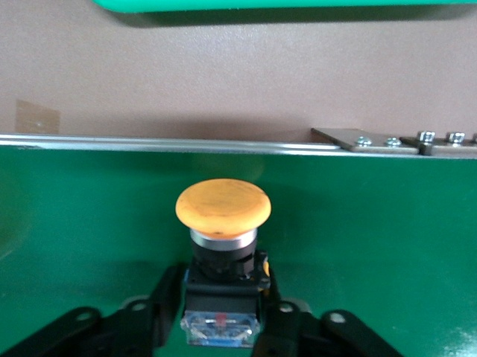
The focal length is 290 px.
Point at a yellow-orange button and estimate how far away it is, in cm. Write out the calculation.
Position in the image: (222, 208)
Edge pixels: (176, 208), (270, 208)
Apparent size = 270 - 176 = 94 px
Actual size ≈ 4.0 cm
Distance = focal length * actual size / apparent size = 290 * 4.0 / 94 = 12.3 cm
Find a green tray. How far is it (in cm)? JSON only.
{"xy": [368, 236], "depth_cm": 14.4}
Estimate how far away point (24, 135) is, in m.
0.13
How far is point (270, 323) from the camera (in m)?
0.10
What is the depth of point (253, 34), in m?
0.18
